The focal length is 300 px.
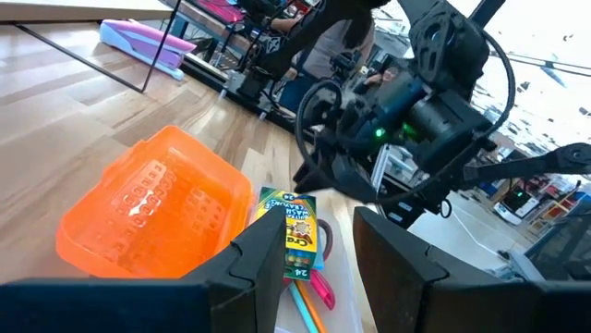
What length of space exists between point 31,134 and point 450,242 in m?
3.816

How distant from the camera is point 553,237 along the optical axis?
1.426 m

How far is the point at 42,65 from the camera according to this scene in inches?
16.63

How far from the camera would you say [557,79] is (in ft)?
12.036

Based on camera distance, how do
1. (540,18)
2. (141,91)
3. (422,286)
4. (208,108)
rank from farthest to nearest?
(540,18) > (208,108) > (141,91) > (422,286)

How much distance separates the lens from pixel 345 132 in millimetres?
361

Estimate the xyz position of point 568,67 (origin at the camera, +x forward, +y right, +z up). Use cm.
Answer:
(360.8, 329.7, 124.5)

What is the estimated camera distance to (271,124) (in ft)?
2.476

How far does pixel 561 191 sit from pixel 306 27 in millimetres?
4892

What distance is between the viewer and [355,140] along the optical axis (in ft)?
1.163

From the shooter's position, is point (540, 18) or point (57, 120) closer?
point (57, 120)

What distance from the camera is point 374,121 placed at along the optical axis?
344mm

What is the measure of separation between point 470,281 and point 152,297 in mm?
57

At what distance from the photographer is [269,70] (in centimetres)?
72.3

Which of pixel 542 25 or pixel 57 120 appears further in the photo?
pixel 542 25

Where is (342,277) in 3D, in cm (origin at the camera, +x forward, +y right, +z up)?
(40.8, 6.1, -14.7)

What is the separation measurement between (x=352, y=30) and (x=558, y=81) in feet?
14.635
